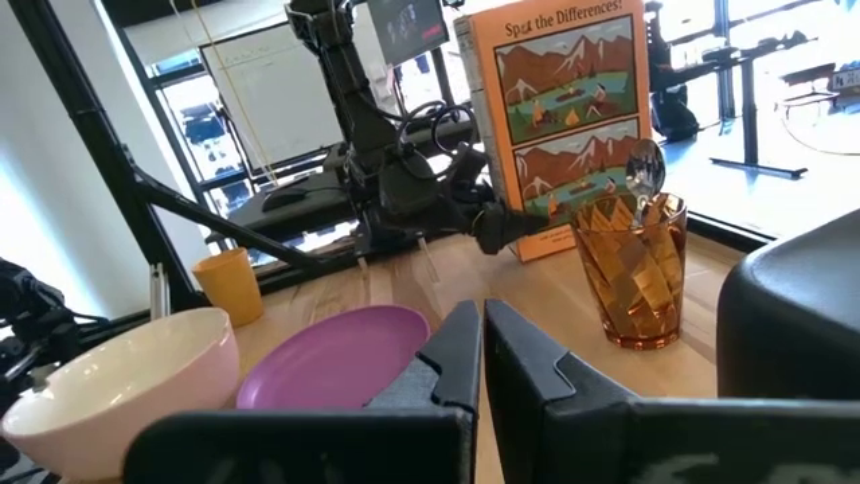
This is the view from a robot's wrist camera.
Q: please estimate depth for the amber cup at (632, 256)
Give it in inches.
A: 12.8 inches
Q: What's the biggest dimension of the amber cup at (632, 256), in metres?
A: 0.129 metres
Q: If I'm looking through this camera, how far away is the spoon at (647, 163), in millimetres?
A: 357 millimetres
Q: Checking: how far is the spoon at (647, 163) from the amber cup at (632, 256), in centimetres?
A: 8.7 centimetres
